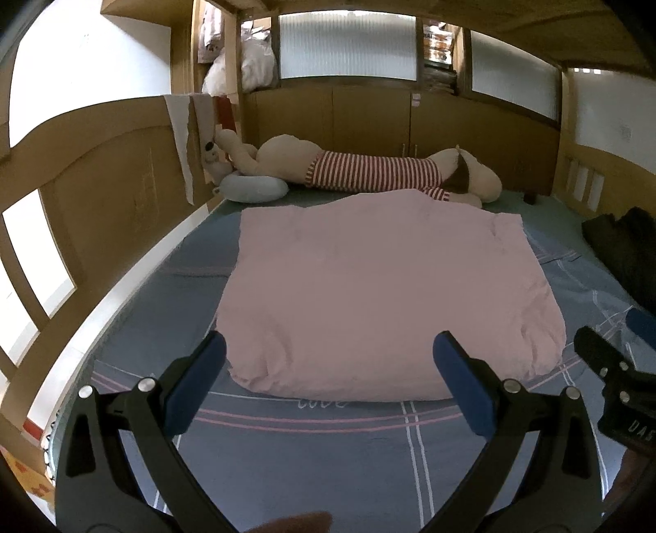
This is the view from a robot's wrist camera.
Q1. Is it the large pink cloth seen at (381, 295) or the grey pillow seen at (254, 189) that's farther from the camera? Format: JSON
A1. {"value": "grey pillow"}

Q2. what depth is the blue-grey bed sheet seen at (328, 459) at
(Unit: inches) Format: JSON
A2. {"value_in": 8.9}

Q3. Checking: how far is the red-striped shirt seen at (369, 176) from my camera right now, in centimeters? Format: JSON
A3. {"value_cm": 92.8}

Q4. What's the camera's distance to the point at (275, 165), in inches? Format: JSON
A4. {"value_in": 36.2}

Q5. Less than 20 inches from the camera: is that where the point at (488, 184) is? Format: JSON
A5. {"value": false}

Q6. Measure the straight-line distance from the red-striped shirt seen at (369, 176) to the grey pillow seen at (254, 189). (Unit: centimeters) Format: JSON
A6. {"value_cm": 43.6}

